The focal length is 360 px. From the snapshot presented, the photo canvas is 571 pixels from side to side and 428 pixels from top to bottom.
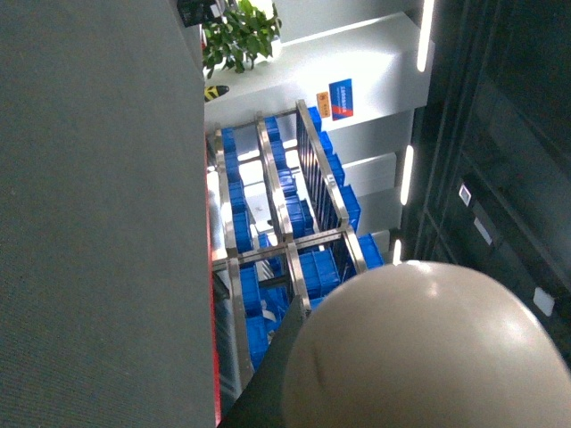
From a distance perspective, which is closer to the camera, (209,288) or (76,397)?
(76,397)

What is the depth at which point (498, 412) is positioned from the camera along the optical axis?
0.239ft

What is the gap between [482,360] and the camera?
0.078m

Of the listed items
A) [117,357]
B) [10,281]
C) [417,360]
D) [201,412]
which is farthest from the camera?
[201,412]

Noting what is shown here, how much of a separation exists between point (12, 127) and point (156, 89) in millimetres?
485

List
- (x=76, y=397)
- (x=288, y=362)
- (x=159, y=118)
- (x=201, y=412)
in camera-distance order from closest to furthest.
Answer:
(x=288, y=362), (x=76, y=397), (x=201, y=412), (x=159, y=118)

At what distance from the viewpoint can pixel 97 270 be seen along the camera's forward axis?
1.216ft

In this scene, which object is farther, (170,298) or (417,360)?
(170,298)

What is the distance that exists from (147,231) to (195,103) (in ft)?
2.312

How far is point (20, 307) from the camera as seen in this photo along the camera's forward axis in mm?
262

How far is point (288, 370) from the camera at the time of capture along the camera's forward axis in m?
0.100

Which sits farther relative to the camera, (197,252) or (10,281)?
(197,252)

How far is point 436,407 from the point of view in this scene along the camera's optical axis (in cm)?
7.5

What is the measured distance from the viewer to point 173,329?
20.51 inches

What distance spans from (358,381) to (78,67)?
0.519 metres

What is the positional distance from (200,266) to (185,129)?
373 millimetres

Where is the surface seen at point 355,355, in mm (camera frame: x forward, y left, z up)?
(86, -15, -35)

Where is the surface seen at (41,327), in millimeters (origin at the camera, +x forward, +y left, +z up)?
(276, 200, -90)

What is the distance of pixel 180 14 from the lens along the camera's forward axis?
1248mm

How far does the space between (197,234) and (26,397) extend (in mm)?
531

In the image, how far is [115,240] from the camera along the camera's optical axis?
0.424 metres

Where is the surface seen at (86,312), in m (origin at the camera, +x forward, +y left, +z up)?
(0.335, 0.199, -0.095)
